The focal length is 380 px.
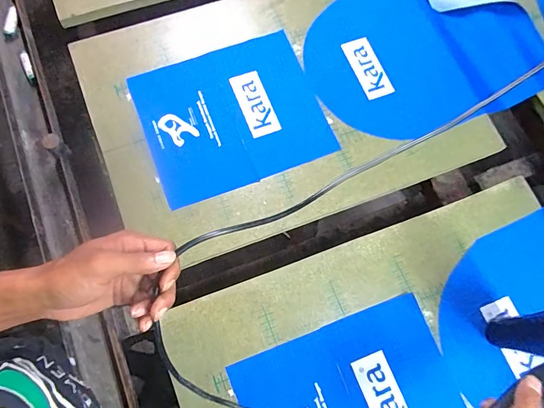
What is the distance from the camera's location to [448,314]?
0.588 metres

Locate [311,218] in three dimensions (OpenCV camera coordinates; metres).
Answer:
(0.060, 0.025, 0.619)

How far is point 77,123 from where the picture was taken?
599 mm

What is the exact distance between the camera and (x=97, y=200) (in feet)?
1.923

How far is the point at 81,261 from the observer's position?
30.3cm

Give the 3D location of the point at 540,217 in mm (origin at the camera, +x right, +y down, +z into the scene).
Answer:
(431, 23, 656)

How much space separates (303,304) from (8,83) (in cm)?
59.9

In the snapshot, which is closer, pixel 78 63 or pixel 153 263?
pixel 153 263

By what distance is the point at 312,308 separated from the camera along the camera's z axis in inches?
22.39

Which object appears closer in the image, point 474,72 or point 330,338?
point 330,338

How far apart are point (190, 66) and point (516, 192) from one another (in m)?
0.587

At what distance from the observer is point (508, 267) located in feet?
2.057

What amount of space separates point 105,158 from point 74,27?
28.2 cm

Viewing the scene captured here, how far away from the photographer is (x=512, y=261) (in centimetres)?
63.2

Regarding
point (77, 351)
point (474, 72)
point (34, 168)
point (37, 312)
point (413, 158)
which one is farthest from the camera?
point (474, 72)

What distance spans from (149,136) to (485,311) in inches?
23.27

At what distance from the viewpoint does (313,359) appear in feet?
1.798

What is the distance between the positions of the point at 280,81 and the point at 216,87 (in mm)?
113

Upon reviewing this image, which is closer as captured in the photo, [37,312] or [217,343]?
[37,312]

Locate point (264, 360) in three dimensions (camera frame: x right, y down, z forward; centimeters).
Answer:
(-1.3, 22.4, 54.0)

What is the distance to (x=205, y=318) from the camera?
1.787ft

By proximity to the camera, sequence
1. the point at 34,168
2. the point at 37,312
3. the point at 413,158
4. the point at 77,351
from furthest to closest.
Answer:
the point at 413,158 > the point at 34,168 > the point at 77,351 > the point at 37,312

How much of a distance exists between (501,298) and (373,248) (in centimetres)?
20.3
